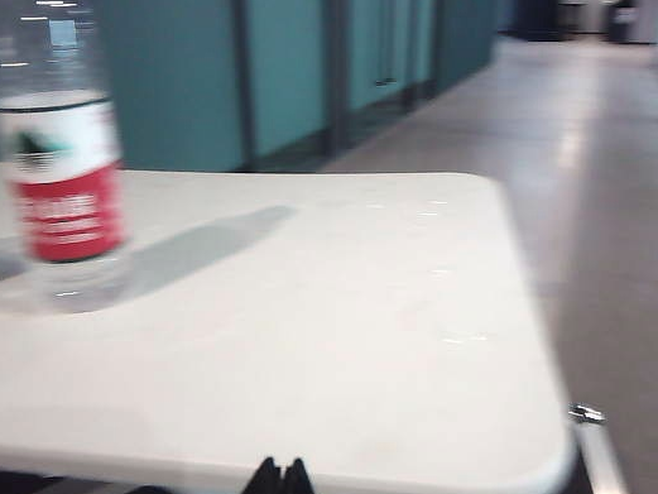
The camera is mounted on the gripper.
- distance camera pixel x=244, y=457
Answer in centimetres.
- Looking through the camera, pixel x=244, y=457 is about 24.5 cm away.
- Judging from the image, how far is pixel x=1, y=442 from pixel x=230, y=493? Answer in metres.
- The direct distance between pixel x=1, y=442 and pixel x=230, y=493 works out to 0.108 m.
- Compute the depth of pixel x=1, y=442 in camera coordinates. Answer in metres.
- The distance between the lens and pixel x=1, y=442 is 0.260 m.
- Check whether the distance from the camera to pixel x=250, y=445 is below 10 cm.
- No.
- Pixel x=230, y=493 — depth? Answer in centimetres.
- The depth of pixel x=230, y=493 is 24.1 cm.
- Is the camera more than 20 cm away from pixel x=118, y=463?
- Yes.
